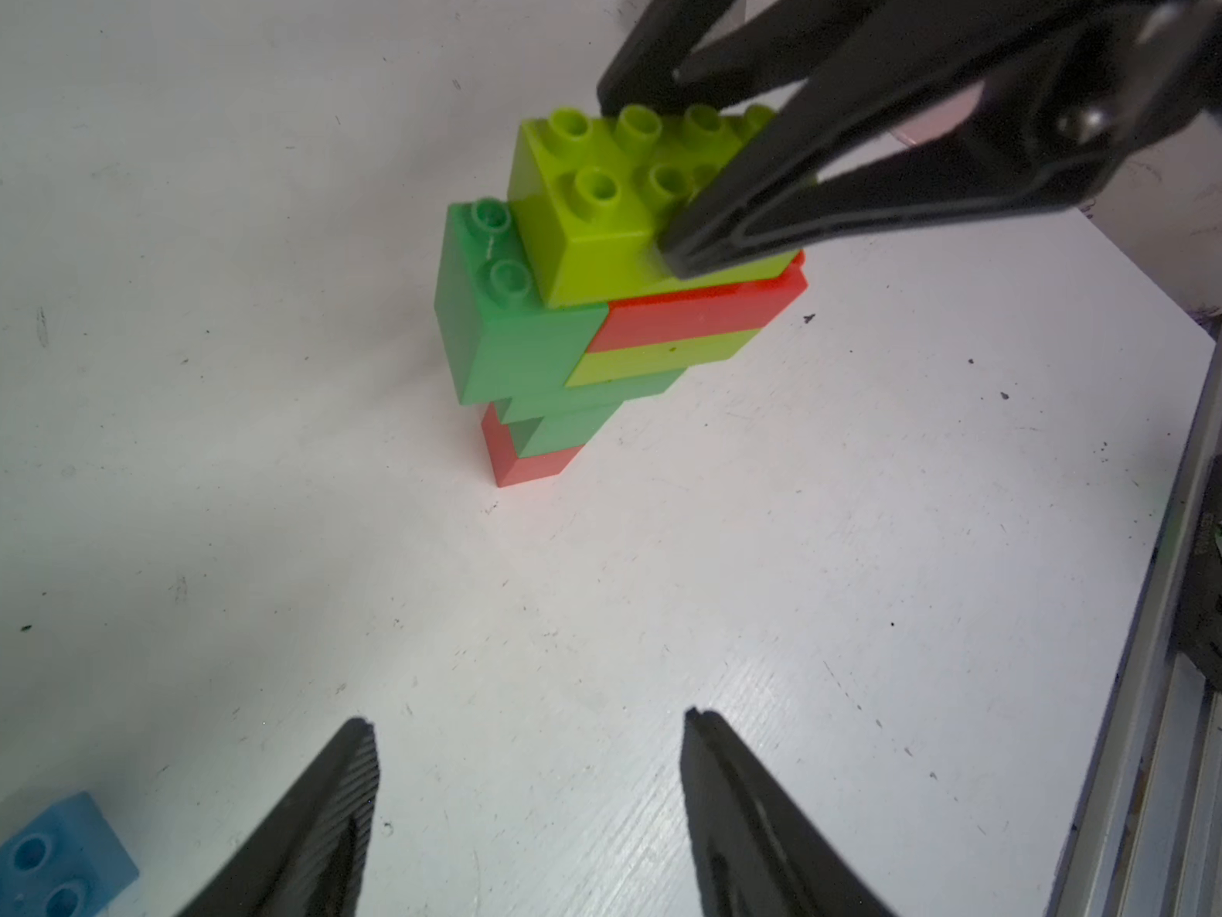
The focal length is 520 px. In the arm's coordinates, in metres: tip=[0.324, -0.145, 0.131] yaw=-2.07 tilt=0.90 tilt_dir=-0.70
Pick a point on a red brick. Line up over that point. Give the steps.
Red brick: pixel (530, 463)
Where the gripper would land: (463, 711)
Gap right in the picture ≈ 0.021 m
Gap up in the picture ≈ 0.090 m
Picture right, in the arm's axes = (cos(yaw), sin(yaw)) = (cos(-2.07), sin(-2.07)) = (-0.479, -0.878)
Picture up, in the arm's axes = (-sin(yaw), cos(yaw)) = (0.878, -0.479)
Move = gap right × picture right + gap up × picture up = 0.021 × (-0.479, -0.878) + 0.090 × (0.878, -0.479) = (0.069, -0.062) m
New position = tip + move = (0.324, -0.145) + (0.069, -0.062) = (0.393, -0.207) m
Length of the move = √(0.069² + (-0.062)²) = 0.093 m
Lined up before the move (within 0.02 m)? 0.093 ≥ 0.02, so no
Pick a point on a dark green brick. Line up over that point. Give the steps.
Dark green brick: pixel (503, 328)
Where the gripper would land: (463, 711)
Gap right in the picture ≈ -0.009 m, after correcting for the viewing angle (in raw pixels, the point is right of the landing spot)
Gap up in the picture ≈ 0.078 m
Picture right, in the arm's axes = (cos(yaw), sin(yaw)) = (cos(-2.07), sin(-2.07)) = (-0.479, -0.878)
Picture up, in the arm's axes = (-sin(yaw), cos(yaw)) = (0.878, -0.479)
Move = gap right × picture right + gap up × picture up = -0.009 × (-0.479, -0.878) + 0.078 × (0.878, -0.479) = (0.073, -0.029) m
New position = tip + move = (0.324, -0.145) + (0.073, -0.029) = (0.397, -0.174) m
Length of the move = √(0.073² + (-0.029)²) = 0.079 m
Lined up before the move (within 0.02 m)? 0.079 ≥ 0.02, so no
